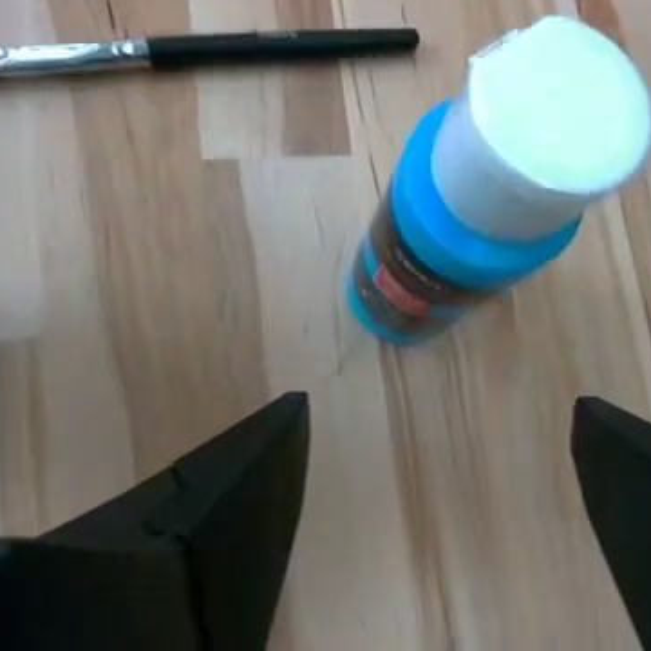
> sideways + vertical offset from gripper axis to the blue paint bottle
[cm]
0.7 right; 5.1 up
